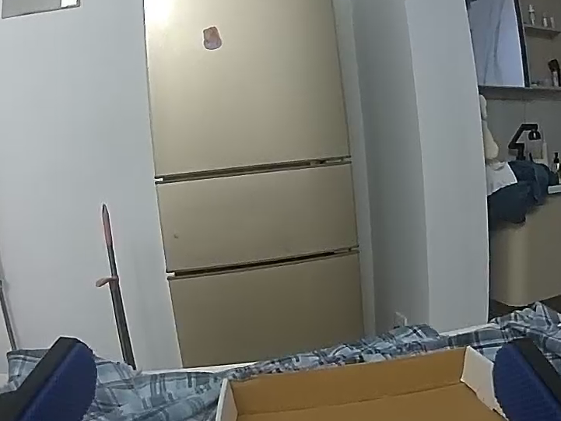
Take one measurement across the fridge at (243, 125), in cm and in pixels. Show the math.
Actual size ≈ 50.9 cm
Edges: (153, 134), (345, 115)
Size in the image = √((345 - 153)² + (134 - 115)²) = 193 px
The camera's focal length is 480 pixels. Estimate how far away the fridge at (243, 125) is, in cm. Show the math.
Distance = focal length · actual size / size in the image = 480 · 50.9 / 193 = 126.6 cm
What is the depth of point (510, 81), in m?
2.039
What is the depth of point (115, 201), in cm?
162.2
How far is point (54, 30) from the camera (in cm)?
153.1
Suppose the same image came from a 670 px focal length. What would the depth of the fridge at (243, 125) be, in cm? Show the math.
Distance = focal length · actual size / size in the image = 670 · 50.9 / 193 = 176.7 cm
